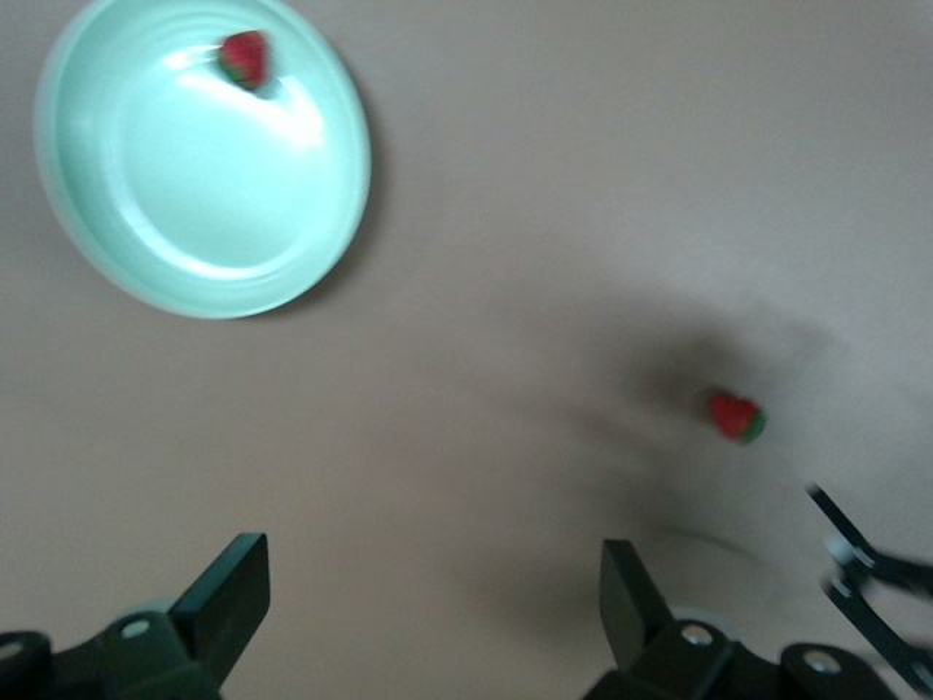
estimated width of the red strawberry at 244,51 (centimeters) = 2.7
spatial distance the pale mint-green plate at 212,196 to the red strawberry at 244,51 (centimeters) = 9.2
